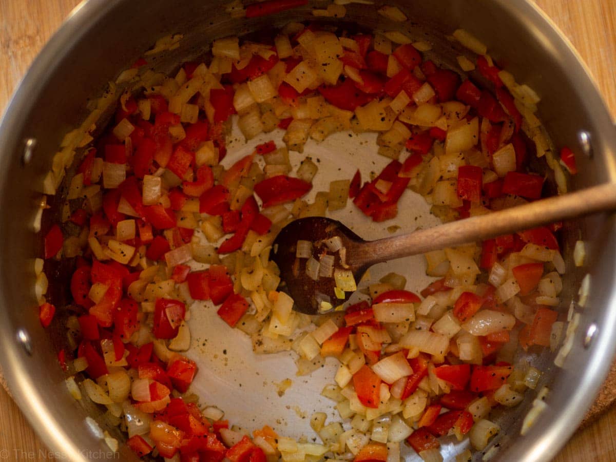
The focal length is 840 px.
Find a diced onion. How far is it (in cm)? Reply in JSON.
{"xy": [489, 323], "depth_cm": 33.3}
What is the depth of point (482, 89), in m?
0.331
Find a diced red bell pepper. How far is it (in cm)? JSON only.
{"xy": [281, 190], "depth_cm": 34.5}
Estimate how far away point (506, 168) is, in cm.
33.1
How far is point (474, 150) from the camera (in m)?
0.340
